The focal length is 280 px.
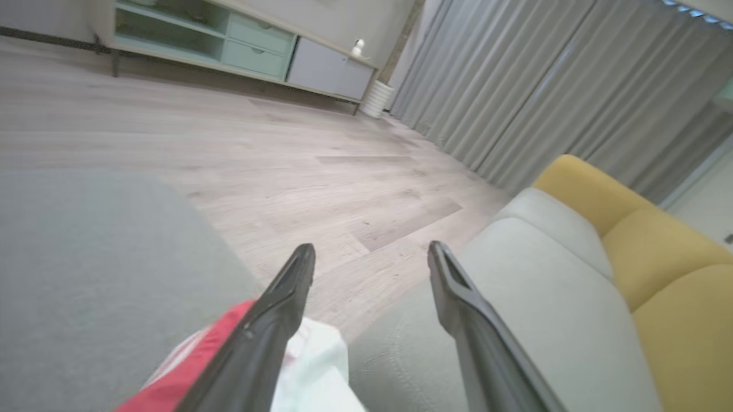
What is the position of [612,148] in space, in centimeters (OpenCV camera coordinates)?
(229.9, -75.1, 256.7)

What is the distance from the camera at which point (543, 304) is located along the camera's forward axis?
2.109 ft

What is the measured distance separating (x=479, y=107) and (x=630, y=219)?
1970 millimetres

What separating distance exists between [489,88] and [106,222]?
140.50 inches

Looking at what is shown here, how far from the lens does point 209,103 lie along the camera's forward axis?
158.5 centimetres

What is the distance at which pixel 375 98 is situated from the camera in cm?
302.1

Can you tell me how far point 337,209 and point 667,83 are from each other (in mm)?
3072

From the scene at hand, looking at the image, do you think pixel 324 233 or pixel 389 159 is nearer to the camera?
pixel 324 233

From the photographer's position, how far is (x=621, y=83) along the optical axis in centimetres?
242.8

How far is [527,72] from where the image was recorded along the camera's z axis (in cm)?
283.6

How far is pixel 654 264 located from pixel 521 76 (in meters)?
2.511

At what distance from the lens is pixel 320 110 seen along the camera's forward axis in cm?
248.5

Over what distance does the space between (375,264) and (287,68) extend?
1.649m

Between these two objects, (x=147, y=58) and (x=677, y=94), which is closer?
(x=147, y=58)

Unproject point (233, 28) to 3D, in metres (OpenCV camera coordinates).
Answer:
(-0.764, -1.142, 1.575)

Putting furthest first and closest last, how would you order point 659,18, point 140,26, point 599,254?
point 659,18, point 140,26, point 599,254

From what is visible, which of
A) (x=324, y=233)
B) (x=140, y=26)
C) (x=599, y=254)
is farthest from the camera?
(x=140, y=26)

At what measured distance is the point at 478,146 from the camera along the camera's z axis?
10.699 ft

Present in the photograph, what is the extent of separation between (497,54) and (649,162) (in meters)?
1.788

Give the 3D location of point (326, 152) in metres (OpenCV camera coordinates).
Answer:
(-0.257, -0.478, 1.768)

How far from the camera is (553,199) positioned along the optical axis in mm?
1951

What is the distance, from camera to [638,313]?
99.1cm

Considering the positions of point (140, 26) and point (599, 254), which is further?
point (140, 26)
